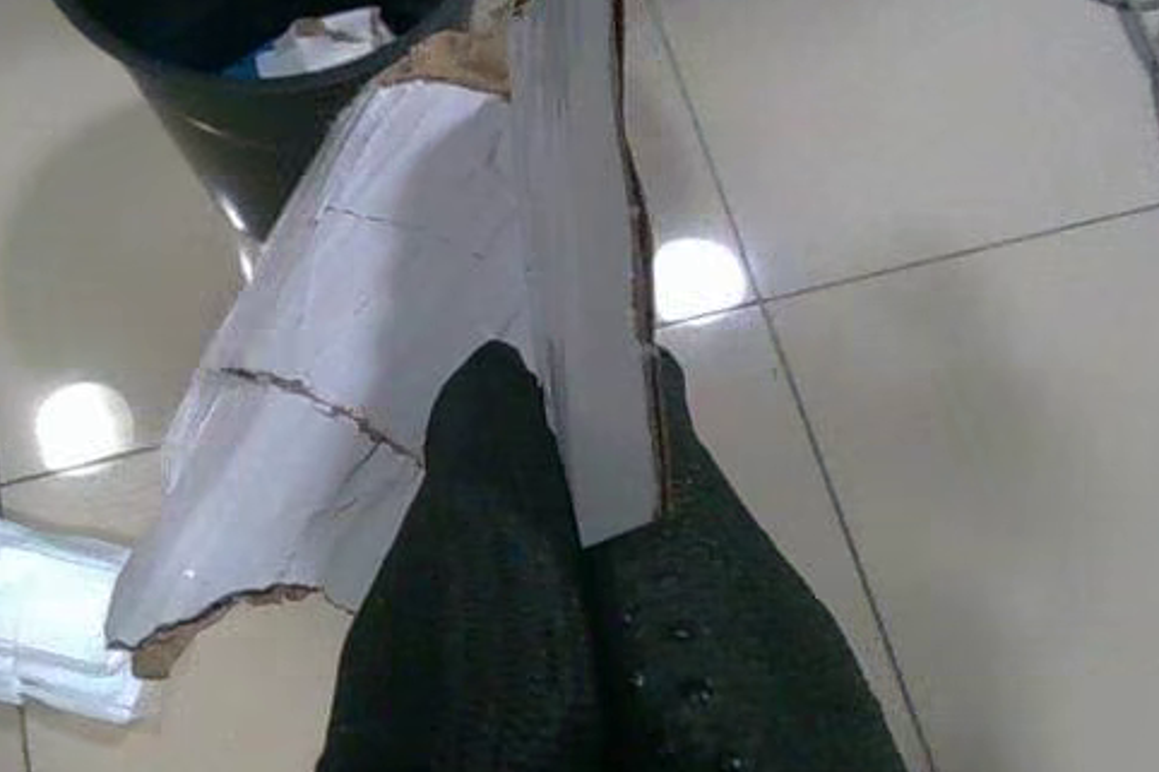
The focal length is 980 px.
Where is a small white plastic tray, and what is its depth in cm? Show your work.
Position in the image: (22, 607)
Edges: (27, 703), (70, 535)
Apparent size = √((70 - 27)² + (703 - 535)²) = 173 px
Actual size ≈ 10.5 cm
Depth = focal length × actual size / apparent size = 980 × 10.5 / 173 = 59.5 cm
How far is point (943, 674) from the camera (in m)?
0.640
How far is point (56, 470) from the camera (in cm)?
65.9
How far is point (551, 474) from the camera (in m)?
0.070
